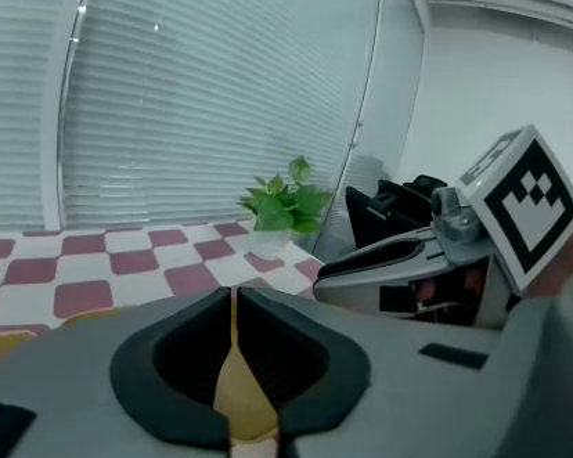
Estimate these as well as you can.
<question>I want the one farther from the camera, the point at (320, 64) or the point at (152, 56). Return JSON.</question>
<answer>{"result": "point at (320, 64)"}</answer>
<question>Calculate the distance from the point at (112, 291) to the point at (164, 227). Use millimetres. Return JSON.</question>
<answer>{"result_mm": 220}</answer>
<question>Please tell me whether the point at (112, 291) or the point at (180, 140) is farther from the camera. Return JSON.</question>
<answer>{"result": "point at (180, 140)"}</answer>
